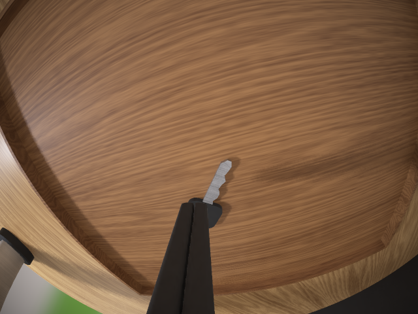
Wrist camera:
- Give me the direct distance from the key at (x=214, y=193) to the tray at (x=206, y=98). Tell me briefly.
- Roughly 53 millimetres in a straight line.
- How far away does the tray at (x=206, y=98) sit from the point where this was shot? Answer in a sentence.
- It's about 86 millimetres away.
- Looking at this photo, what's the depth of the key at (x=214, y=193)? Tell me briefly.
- Somewhere near 110 millimetres.
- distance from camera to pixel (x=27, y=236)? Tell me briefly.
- Approximately 186 millimetres.
